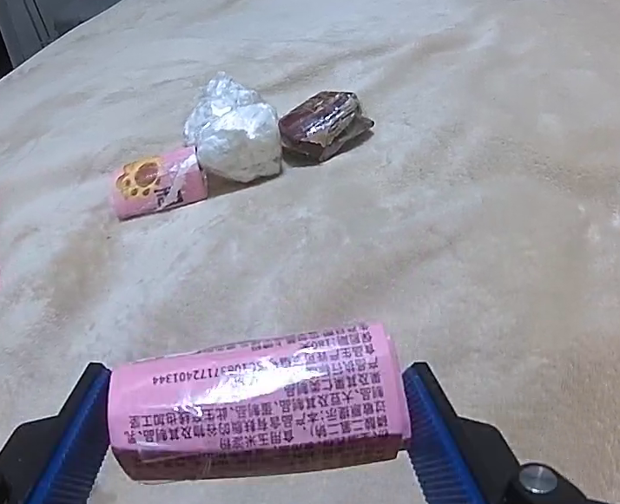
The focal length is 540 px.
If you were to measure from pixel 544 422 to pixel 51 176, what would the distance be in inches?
14.67

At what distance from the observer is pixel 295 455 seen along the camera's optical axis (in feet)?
0.339

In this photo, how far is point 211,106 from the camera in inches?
14.55

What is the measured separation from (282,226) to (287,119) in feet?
0.340

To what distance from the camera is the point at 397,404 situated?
10.5 cm

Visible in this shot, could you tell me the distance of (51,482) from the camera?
7.4cm

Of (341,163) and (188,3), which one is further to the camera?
(188,3)

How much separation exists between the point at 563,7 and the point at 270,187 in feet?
1.417

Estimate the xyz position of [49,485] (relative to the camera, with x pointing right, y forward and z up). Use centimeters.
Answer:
(-4.1, 7.3, -3.8)

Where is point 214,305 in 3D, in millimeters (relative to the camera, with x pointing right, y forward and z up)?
(-47, 262, -27)

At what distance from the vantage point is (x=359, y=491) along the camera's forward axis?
0.191 meters

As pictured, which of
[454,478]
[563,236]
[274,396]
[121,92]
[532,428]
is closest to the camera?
[454,478]

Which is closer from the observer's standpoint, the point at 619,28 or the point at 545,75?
the point at 545,75

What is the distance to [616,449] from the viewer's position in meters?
0.172

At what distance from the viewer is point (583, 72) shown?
0.382m

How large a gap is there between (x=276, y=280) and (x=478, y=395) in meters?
0.113

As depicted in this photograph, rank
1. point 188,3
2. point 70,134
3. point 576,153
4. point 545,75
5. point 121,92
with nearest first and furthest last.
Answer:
point 576,153 < point 545,75 < point 70,134 < point 121,92 < point 188,3

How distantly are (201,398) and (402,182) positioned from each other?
0.234 m

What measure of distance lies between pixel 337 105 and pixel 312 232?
0.109m

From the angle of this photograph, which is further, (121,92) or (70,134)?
(121,92)

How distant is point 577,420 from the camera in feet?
0.605

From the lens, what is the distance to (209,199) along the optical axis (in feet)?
1.102

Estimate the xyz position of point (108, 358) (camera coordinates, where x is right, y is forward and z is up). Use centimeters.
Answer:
(-10.2, 25.4, -5.5)
